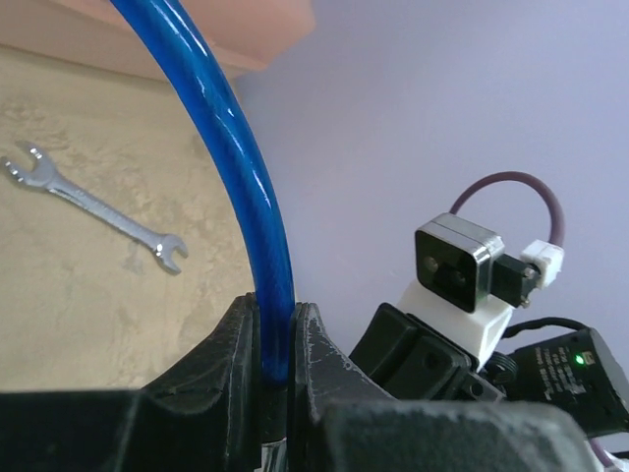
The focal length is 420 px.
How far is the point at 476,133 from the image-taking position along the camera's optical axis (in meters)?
0.687

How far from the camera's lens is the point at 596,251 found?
633 millimetres

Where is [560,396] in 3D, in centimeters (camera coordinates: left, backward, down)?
(-13.8, -23.8, 9.0)

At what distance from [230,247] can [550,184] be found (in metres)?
0.497

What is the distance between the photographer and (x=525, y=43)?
0.652 metres

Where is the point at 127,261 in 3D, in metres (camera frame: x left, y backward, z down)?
(0.203, -0.451, 0.027)

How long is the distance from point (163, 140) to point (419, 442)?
589mm

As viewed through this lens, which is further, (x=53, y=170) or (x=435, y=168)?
(x=435, y=168)

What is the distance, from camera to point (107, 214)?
0.437 metres

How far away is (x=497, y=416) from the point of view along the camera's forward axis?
0.033 m

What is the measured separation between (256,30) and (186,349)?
395 mm

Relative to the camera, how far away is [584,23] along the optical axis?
620mm

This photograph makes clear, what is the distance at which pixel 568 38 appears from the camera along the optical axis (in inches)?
24.81

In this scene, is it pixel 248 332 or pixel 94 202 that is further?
pixel 94 202

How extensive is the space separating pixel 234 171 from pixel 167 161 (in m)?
0.492

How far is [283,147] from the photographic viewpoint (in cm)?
82.0

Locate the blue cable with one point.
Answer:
[224,128]

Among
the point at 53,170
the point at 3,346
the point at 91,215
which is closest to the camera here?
the point at 3,346
